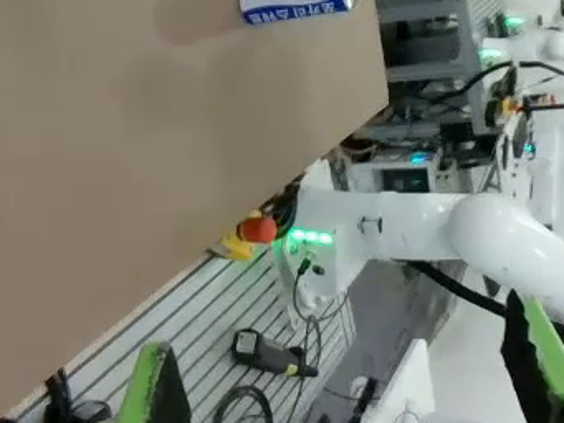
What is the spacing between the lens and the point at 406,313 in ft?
11.899

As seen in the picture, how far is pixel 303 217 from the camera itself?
1.000 meters

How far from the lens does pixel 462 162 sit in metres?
2.932

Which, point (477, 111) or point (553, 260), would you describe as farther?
point (477, 111)

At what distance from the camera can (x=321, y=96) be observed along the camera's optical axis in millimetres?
840

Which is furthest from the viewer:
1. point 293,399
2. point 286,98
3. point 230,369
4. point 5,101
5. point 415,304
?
point 415,304

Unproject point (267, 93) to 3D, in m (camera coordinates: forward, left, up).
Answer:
(0.714, 0.018, 0.142)

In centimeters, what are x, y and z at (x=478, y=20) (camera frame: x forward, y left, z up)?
(234.7, -82.9, 79.8)

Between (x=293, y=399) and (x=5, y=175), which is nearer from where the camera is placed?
(x=5, y=175)

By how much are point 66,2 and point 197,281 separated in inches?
18.35

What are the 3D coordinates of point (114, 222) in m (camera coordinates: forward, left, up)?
(0.513, 0.146, -0.011)

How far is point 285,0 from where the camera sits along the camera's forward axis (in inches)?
24.92

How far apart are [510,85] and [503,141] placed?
26.7cm

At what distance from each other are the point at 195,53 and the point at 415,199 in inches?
19.08

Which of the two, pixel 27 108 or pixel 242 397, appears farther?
pixel 242 397

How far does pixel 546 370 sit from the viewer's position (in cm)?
10.5

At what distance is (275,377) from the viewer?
39.55 inches

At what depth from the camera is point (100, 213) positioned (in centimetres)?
49.9

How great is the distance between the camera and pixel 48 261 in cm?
45.1

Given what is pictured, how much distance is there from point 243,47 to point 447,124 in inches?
84.25

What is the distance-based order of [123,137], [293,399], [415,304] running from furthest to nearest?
[415,304], [293,399], [123,137]

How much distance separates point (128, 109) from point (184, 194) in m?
0.110

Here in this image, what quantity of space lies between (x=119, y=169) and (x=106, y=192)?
25mm
